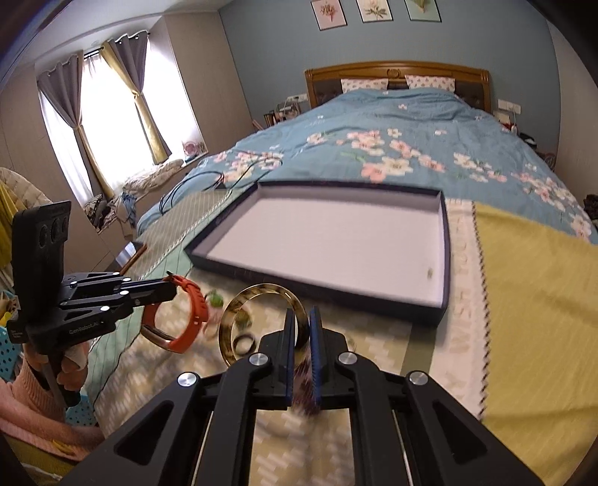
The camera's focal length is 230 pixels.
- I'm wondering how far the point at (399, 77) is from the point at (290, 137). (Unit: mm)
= 1382
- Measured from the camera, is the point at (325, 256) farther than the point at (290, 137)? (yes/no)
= No
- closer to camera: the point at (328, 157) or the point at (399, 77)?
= point at (328, 157)
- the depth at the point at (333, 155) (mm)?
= 586
